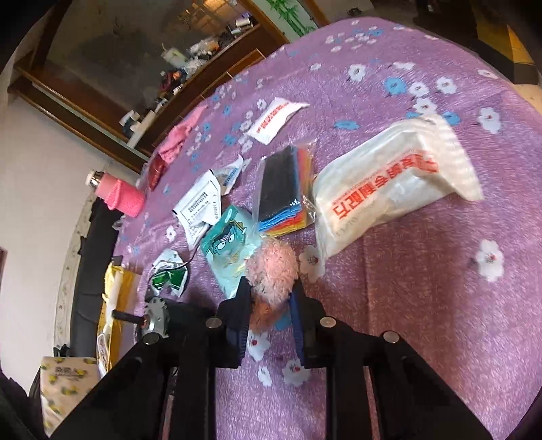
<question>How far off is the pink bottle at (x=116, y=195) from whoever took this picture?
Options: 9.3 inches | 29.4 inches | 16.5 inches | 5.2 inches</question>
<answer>16.5 inches</answer>
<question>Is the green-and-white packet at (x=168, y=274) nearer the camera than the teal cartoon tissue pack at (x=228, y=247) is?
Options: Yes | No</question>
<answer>No</answer>
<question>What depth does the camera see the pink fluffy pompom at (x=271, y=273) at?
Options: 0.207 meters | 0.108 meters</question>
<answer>0.108 meters</answer>
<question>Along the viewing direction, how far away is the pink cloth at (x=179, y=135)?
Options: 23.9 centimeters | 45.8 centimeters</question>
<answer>45.8 centimeters</answer>
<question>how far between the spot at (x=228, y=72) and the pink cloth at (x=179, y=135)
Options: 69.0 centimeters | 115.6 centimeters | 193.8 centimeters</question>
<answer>69.0 centimeters</answer>
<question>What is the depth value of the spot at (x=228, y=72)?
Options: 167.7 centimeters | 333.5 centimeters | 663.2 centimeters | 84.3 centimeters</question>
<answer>84.3 centimeters</answer>
